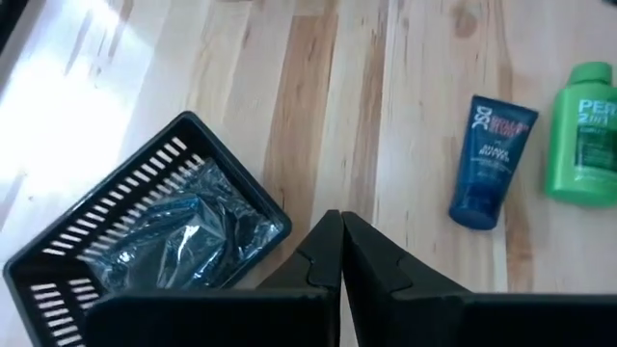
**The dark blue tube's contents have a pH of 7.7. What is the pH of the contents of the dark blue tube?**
pH 7.7

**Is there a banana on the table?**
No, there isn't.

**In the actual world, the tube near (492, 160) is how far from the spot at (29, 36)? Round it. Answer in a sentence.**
The Euclidean distance from the tube near (492, 160) to the spot at (29, 36) measures 19 in.

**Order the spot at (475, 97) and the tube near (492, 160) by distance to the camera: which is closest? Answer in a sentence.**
Of the spot at (475, 97) and the tube near (492, 160), nearest the camera position is the tube near (492, 160).

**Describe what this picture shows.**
A robot gripper is over a striped wooden surface with a dark slatted basket holding dark plastic on the left, and a dark blue tube and a green 2-in-1 bottle on the right.

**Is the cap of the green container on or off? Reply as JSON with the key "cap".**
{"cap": "on"}

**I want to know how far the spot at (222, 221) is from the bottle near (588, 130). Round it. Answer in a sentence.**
Going straight from the spot at (222, 221) to the bottle near (588, 130) covers 10 in.

